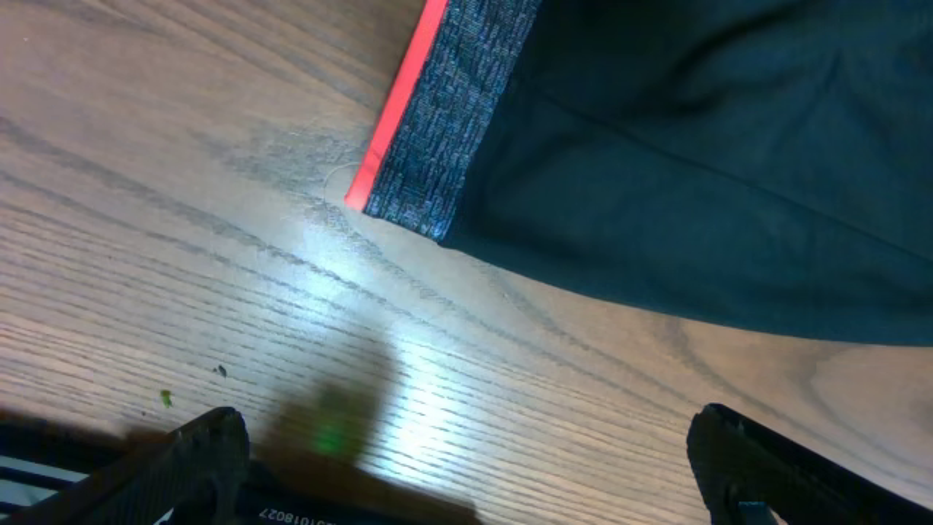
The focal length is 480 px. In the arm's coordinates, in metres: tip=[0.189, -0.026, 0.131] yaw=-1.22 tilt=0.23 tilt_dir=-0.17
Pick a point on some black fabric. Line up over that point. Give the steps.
Black fabric: at (697, 187)
Where the gripper would land: (435, 258)
Error right in the picture ~ 0.129 m
Error up in the picture ~ 0.035 m
Picture right, in the arm's axes = (cos(yaw), sin(yaw)) = (cos(-1.22), sin(-1.22)) = (0.344, -0.939)
Picture up, in the arm's axes = (-sin(yaw), cos(yaw)) = (0.939, 0.344)
Move = error right * picture right + error up * picture up = 0.129 * (0.344, -0.939) + 0.035 * (0.939, 0.344) = (0.077, -0.109) m
Target = tip + move = (0.189, -0.026) + (0.077, -0.109) = (0.266, -0.135) m
Length of the move = sqrt(0.077**2 + (-0.109)**2) = 0.133 m
Lined up to begin with (within 0.02 m)? 0.133 >= 0.02, so no
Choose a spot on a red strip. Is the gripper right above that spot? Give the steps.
Red strip: at (381, 148)
Where the gripper would land: (435, 258)
Error right in the picture ~ -0.023 m
Error up in the picture ~ 0.053 m
Picture right, in the arm's axes = (cos(yaw), sin(yaw)) = (cos(-1.22), sin(-1.22)) = (0.344, -0.939)
Picture up, in the arm's axes = (-sin(yaw), cos(yaw)) = (0.939, 0.344)
Move = error right * picture right + error up * picture up = -0.023 * (0.344, -0.939) + 0.053 * (0.939, 0.344) = (0.042, 0.040) m
Target = tip + move = (0.189, -0.026) + (0.042, 0.040) = (0.231, 0.014) m
Length of the move = sqrt(0.042**2 + 0.040**2) = 0.058 m
Lined up (within 0.02 m)? 0.058 >= 0.02, so no
